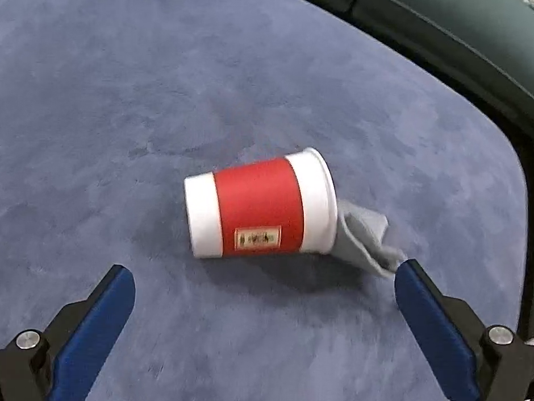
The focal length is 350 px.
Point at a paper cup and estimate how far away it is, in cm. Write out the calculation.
Pixel: (278, 205)
Opposite edges: (186, 211), (336, 199)
Size in the image = √((336 - 186)² + (211 - 199)²) = 150 px
Physical size ≈ 9.0 cm
Distance = focal length · physical size / size in the image = 350 · 9.0 / 150 = 21.0 cm
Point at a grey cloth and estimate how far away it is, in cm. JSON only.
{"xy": [12, 113], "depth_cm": 24.4}
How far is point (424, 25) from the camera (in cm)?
72.9
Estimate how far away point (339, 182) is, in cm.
29.4
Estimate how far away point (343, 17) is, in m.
0.854
